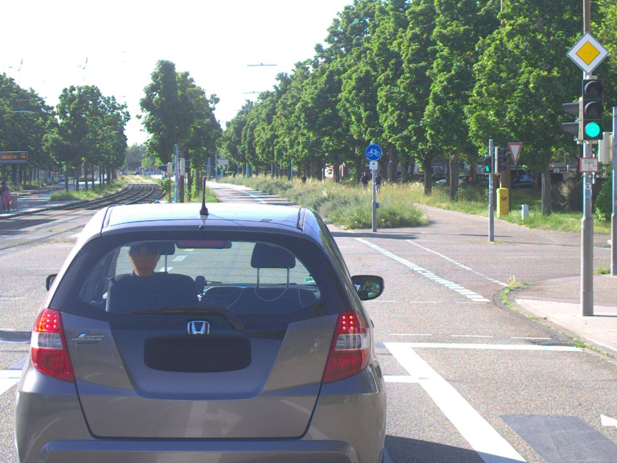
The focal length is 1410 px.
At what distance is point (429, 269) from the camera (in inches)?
1203

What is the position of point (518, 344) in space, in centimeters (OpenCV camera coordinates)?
(235, 125, 1580)

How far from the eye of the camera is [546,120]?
55.1m

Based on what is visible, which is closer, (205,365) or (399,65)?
(205,365)

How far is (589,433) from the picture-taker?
31.6 feet

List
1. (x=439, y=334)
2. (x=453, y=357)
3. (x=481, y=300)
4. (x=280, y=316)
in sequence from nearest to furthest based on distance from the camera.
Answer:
(x=280, y=316) < (x=453, y=357) < (x=439, y=334) < (x=481, y=300)

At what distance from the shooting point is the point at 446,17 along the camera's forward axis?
77.2 metres

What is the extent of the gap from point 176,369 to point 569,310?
49.1 ft

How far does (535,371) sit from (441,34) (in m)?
65.0

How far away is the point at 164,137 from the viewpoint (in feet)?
188

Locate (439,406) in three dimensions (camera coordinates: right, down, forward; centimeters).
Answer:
(100, 133, 1082)

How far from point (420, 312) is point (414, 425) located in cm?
1005

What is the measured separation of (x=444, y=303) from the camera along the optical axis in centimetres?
2141

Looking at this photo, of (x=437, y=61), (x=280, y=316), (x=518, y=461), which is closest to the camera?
(x=280, y=316)

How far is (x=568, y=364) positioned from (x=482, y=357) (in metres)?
0.89

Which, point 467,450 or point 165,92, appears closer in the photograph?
point 467,450

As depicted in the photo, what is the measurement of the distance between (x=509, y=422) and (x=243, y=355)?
4.52 meters

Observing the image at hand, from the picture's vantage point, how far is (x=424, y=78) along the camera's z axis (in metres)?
75.2

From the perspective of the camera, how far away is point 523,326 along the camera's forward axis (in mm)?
18134

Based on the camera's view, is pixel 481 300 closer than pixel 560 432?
No

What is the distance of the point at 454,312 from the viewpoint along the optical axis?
20062 millimetres

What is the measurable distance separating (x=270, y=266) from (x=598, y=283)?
18839mm

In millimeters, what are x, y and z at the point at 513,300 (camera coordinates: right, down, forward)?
(3249, 1083, 22342)
